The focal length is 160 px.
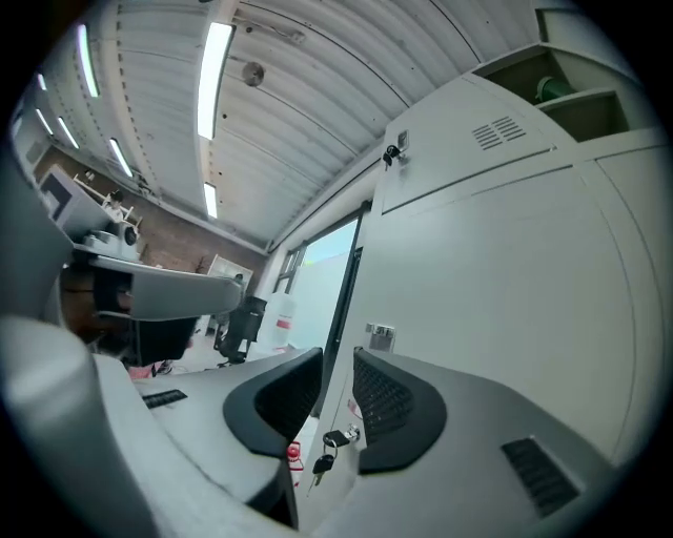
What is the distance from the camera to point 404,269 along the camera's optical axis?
176mm

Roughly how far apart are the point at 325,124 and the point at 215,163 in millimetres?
1941

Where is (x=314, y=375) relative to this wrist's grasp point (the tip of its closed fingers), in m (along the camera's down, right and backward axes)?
(0.019, -0.007, 0.012)

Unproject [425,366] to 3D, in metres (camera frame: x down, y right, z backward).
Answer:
(0.051, 0.047, -0.069)

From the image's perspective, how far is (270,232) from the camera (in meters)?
3.81

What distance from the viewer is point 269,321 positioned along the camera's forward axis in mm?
1202

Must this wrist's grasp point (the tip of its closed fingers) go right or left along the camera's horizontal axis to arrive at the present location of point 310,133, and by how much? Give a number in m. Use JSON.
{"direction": "left", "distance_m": 0.259}

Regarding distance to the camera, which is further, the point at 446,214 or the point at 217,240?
the point at 217,240

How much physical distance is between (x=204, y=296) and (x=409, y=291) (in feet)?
0.59

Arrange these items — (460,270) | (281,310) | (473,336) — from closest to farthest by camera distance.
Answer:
(473,336) < (460,270) < (281,310)

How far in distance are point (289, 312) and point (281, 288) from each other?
84.50 inches

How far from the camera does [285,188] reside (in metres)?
2.25

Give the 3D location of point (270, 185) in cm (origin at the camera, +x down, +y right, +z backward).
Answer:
(-131.3, -102.9, -224.1)

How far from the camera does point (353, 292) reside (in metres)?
0.23

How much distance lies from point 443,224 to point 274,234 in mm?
4172

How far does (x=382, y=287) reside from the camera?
0.19m

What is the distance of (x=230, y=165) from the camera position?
191.7 cm

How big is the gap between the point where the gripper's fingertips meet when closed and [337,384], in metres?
0.12

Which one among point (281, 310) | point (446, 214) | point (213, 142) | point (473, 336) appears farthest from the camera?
point (213, 142)

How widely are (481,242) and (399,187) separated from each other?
0.17m

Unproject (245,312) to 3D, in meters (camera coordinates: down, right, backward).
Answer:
(0.532, -1.091, -1.732)

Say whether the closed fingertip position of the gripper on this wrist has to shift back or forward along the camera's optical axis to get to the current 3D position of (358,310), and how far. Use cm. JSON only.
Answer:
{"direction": "forward", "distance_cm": 10.3}

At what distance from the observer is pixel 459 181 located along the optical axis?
15.1 cm

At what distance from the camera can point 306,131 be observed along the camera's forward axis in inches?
53.22

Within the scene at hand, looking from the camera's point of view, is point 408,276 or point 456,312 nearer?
point 456,312

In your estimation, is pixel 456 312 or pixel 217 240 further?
pixel 217 240

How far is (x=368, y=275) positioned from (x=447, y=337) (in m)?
0.13
